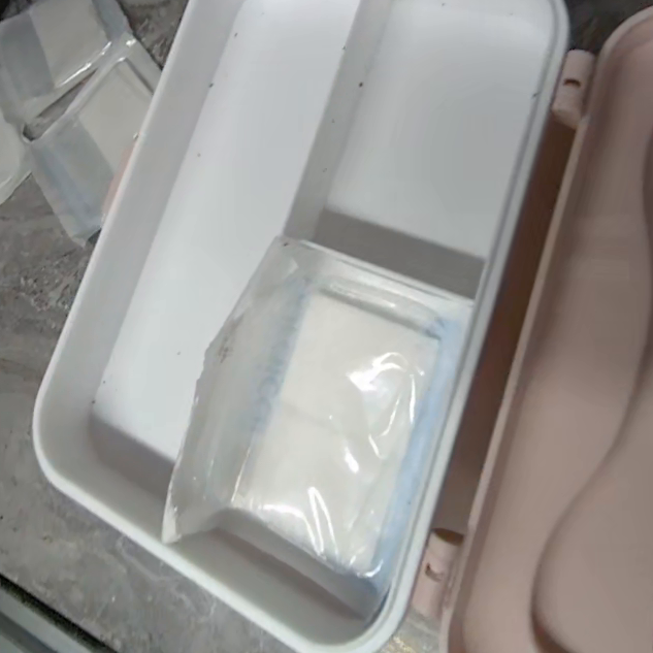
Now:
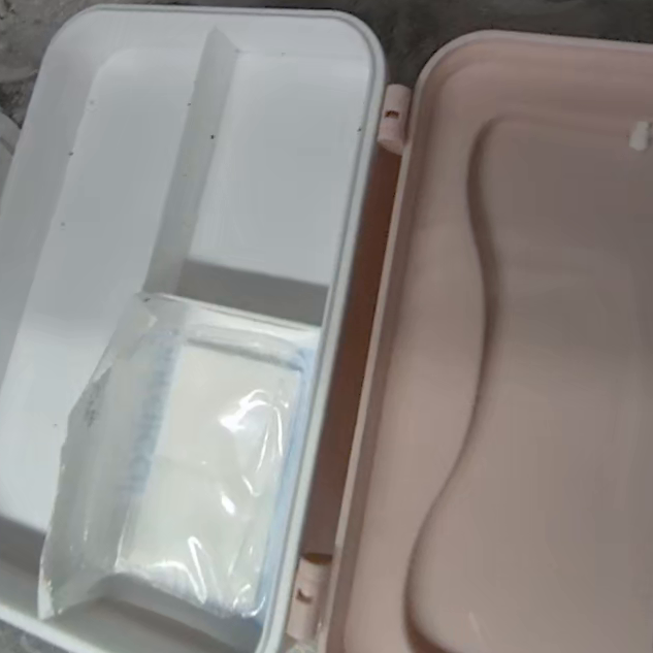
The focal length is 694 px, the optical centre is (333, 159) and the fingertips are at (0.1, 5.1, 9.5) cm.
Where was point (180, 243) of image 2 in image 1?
[321, 190]
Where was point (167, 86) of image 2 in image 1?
[321, 25]
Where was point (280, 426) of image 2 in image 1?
[412, 394]
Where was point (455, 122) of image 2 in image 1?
[637, 99]
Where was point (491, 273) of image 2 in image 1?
out of view
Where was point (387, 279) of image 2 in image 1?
[547, 262]
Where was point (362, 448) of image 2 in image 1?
[503, 434]
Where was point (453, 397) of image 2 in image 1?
[603, 399]
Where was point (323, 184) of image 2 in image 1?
[485, 149]
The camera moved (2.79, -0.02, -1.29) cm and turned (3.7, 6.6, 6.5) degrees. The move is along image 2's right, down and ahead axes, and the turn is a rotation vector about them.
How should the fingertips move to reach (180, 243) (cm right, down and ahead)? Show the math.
Same point in image 1: (321, 190)
Lens distortion: small
Corrected for the turn = (321, 190) rotated by (-3.7, -6.6, -6.5) degrees = (247, 241)
Parallax in x = 247 − 180 = 67 px
Pixels from centre = 247 − 333 = -86 px
Depth = (focal length × move right − pixels from centre × move ahead) ÷ parallax = (694 × 2.79 − (-86) × (-1.29)) ÷ 67 = (1936.26 − 110.94) ÷ 67 = 1825.32 ÷ 67 = 27.2 cm
Right of the camera ≈ -6.0 cm
Down from the camera ≈ 3.1 cm
Offset = (right, down, depth) − fingertips = (-6.0, 3.1, 27.2) − (0.1, 5.1, 9.5) = (-6.1, -2.0, 17.7) cm
Between the fingers? no
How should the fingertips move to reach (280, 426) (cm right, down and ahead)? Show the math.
Same point in image 1: (412, 394)
Lens distortion: small
Corrected for the turn = (412, 394) rotated by (-3.7, -6.6, -6.5) degrees = (362, 437)
Parallax in x = 362 − 280 = 82 px
Pixels from centre = 362 − 333 = 29 px
Depth = (focal length × move right − pixels from centre × move ahead) ÷ parallax = (694 × 2.79 − 29 × (-1.29)) ÷ 82 = (1936.26 − (-37.41)) ÷ 82 = 1973.67 ÷ 82 = 24.1 cm
Right of the camera ≈ -1.9 cm
Down from the camera ≈ 8.7 cm
Offset = (right, down, depth) − fingertips = (-1.9, 8.7, 24.1) − (0.1, 5.1, 9.5) = (-2.0, 3.6, 14.6) cm
Between the fingers? no
